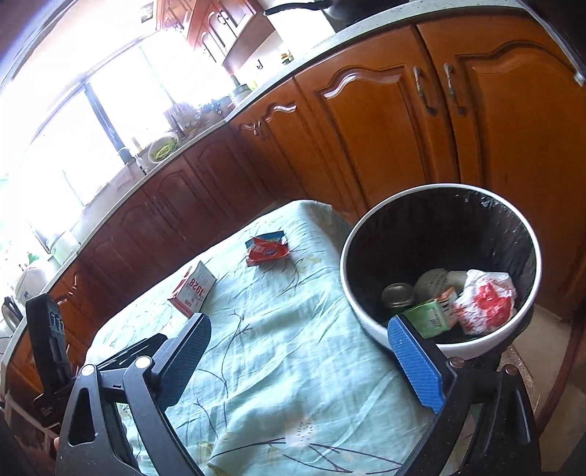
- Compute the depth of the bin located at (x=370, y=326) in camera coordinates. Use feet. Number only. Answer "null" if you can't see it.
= 0.5
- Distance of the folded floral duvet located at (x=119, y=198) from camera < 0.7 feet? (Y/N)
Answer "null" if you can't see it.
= null
